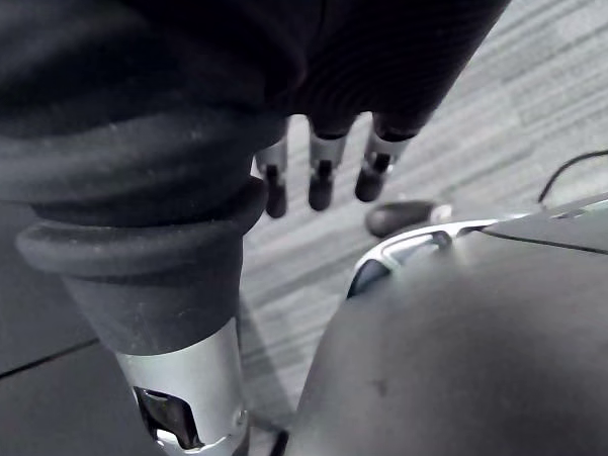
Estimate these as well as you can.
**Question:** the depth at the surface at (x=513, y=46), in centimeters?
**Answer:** Approximately 49 cm.

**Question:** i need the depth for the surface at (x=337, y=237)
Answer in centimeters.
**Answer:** Approximately 57 cm.

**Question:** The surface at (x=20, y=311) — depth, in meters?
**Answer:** Approximately 0.26 m.

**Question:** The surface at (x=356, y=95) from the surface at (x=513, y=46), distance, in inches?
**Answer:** Approximately 22 in.

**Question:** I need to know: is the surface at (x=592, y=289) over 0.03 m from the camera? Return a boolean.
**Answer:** True

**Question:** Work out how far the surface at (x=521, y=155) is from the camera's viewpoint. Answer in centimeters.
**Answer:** Approximately 50 cm.

